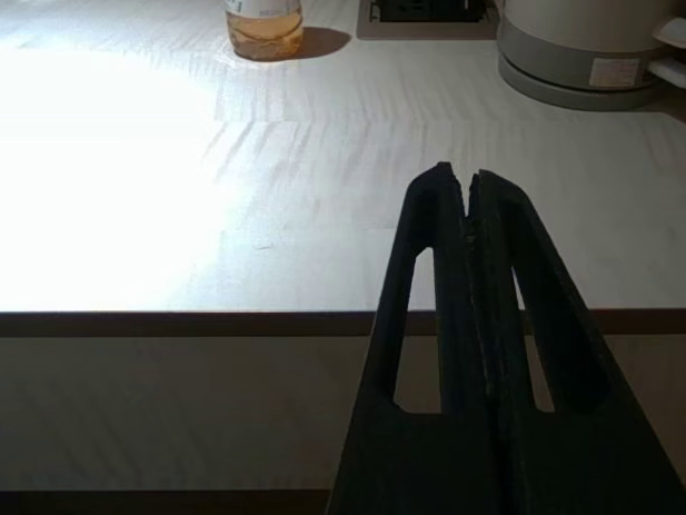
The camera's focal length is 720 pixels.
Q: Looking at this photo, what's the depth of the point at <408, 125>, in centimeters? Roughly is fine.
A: Depth: 53 centimeters.
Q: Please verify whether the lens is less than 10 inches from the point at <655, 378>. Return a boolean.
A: false
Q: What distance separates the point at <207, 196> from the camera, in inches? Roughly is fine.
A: 19 inches or so.
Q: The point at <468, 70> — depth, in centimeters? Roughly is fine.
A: 59 centimeters, roughly.
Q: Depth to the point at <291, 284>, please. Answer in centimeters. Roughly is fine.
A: Looks like 41 centimeters.
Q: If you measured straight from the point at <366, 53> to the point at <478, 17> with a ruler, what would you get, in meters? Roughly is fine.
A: Best guess: 0.13 meters.
